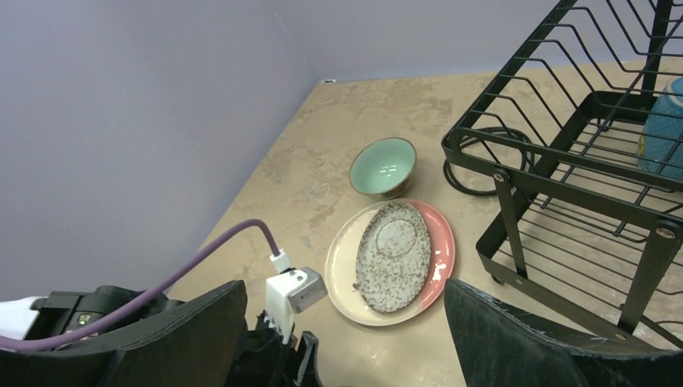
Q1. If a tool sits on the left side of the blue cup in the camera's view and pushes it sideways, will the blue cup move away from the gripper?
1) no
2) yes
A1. 2

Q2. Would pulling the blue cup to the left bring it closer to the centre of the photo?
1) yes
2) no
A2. 1

